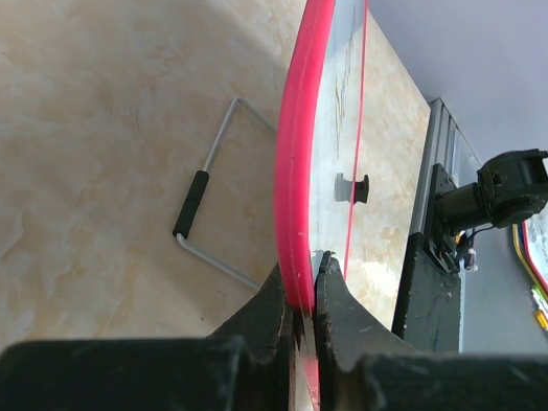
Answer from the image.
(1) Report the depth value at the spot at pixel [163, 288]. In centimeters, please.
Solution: It's 24.9 centimeters away.
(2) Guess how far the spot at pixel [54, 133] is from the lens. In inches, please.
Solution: The depth is 9.2 inches.
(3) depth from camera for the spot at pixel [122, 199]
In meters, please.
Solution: 0.249 meters from the camera.
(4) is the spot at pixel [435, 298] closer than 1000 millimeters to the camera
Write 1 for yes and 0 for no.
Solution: 1
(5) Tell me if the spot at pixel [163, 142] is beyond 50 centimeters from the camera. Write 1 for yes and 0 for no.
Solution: 0
